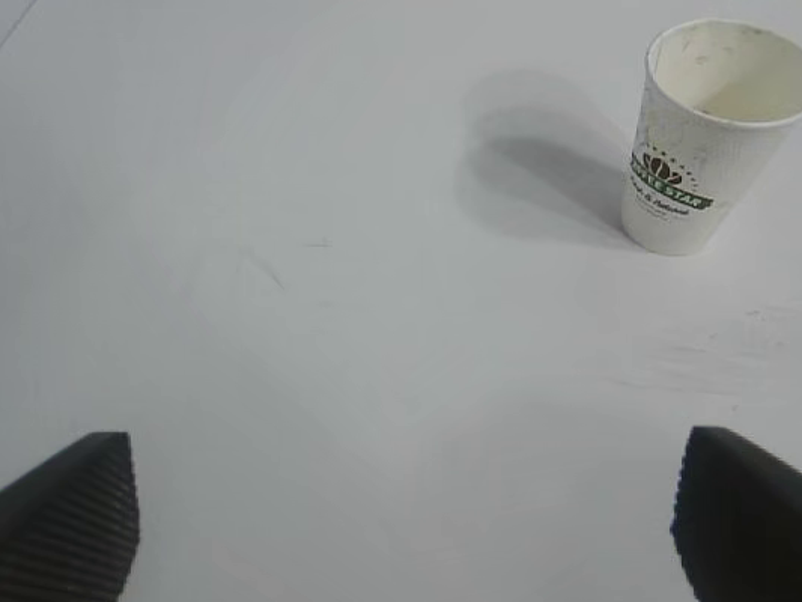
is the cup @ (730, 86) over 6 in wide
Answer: no
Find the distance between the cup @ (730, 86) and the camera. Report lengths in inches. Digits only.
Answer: 17.9
